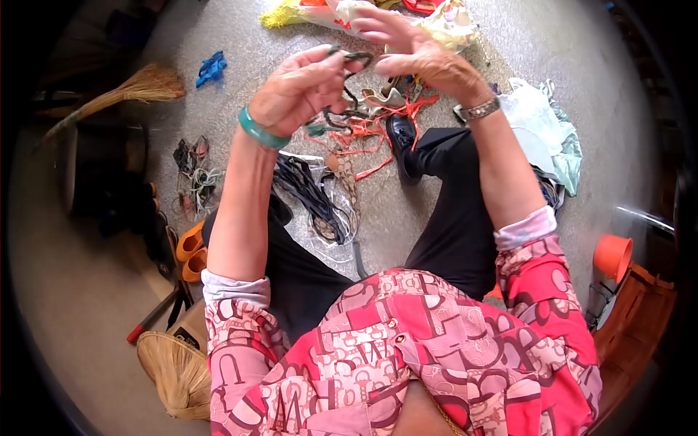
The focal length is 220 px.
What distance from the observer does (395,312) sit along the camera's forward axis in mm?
226

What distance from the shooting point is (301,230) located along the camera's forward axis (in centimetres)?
73.8

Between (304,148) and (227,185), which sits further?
(304,148)

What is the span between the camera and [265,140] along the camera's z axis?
20.1cm

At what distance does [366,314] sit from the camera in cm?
23.8

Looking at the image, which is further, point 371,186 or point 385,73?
point 371,186

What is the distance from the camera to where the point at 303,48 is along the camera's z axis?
0.58m

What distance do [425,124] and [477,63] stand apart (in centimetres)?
35.4

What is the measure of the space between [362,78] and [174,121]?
748 millimetres

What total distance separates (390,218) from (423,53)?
58.8 cm

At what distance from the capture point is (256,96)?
173 millimetres

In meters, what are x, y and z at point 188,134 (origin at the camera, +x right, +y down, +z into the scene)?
(-0.611, -0.313, 0.639)

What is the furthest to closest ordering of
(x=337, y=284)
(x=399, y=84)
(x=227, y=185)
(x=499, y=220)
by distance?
(x=399, y=84) → (x=337, y=284) → (x=499, y=220) → (x=227, y=185)

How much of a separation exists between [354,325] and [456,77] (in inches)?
11.55

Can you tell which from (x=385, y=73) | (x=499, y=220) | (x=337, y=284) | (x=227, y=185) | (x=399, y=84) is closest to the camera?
(x=385, y=73)

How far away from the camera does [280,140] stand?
0.709 ft

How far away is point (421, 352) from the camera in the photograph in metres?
0.17

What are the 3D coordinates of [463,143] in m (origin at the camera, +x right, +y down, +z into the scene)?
(0.175, -0.115, 0.303)

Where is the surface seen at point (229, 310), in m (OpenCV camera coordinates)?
(-0.131, 0.101, 0.202)

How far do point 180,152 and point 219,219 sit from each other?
0.73 metres

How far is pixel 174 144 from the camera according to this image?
2.145 ft

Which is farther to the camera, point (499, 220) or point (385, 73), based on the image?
point (499, 220)

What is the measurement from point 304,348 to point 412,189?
60.3 cm
